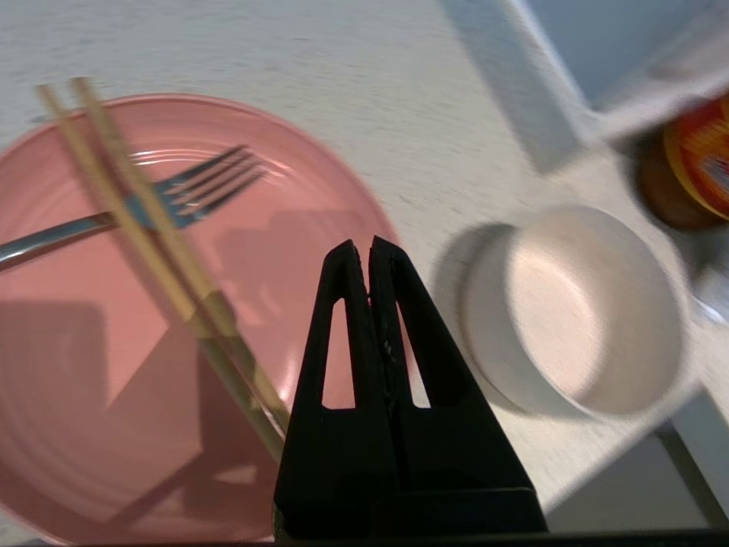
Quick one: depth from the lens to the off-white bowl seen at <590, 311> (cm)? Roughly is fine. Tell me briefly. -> Close to 31 centimetres.
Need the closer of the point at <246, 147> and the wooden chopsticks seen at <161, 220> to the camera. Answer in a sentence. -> The wooden chopsticks seen at <161, 220> are the nearer one.
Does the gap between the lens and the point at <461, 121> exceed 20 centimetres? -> yes
